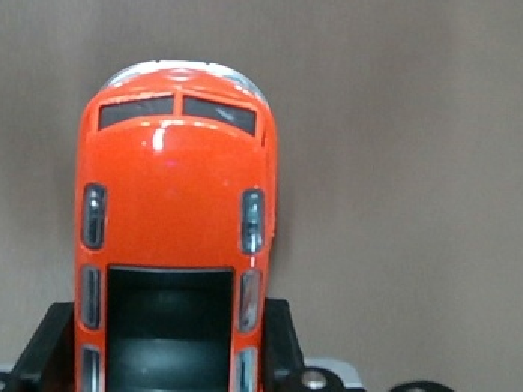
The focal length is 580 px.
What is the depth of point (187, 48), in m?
0.17
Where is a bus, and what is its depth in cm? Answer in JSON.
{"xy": [176, 134], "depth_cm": 12.0}
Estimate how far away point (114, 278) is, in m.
0.12
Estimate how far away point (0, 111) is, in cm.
17.0
